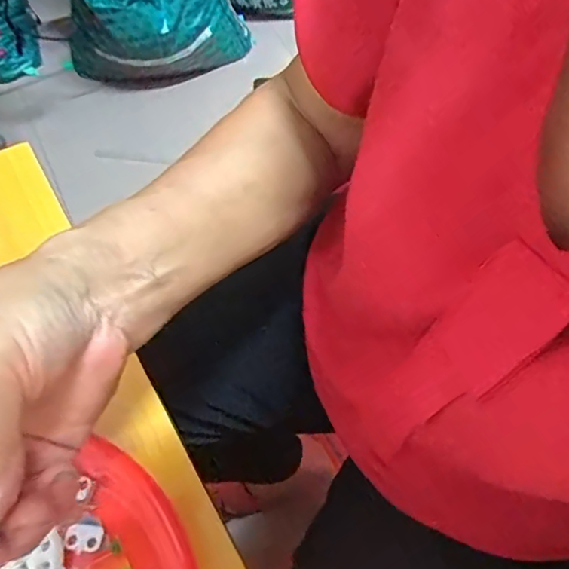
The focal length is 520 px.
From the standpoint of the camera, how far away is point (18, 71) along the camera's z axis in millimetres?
1164

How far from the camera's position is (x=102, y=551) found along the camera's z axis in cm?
27.9

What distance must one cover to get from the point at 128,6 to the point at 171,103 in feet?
0.668

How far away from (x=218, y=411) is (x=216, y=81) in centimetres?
96.7

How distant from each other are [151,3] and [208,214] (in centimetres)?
89.4

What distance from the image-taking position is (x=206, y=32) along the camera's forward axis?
1.114 meters

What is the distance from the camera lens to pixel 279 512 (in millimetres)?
736

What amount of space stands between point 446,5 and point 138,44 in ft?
3.284

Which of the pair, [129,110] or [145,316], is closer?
[145,316]

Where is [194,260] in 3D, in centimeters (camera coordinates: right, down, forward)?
(-4.3, -1.2, 26.7)

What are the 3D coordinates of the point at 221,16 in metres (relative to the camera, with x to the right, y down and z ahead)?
(-0.124, -0.559, 1.124)

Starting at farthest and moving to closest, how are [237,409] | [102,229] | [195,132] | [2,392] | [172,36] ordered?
1. [195,132]
2. [172,36]
3. [237,409]
4. [102,229]
5. [2,392]

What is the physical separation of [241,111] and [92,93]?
96.0 cm

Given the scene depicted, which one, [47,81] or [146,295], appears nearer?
[146,295]

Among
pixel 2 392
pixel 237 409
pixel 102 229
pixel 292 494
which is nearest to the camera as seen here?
pixel 2 392

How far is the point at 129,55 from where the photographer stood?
1077 mm

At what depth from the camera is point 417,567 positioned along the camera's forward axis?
33.1cm

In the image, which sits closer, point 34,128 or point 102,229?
point 102,229

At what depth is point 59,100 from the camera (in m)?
1.161

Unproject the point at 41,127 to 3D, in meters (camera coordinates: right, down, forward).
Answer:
(-0.480, -0.315, 1.132)

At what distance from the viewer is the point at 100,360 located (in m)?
0.219

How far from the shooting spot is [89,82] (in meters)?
1.186

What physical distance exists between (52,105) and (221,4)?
1.333 feet
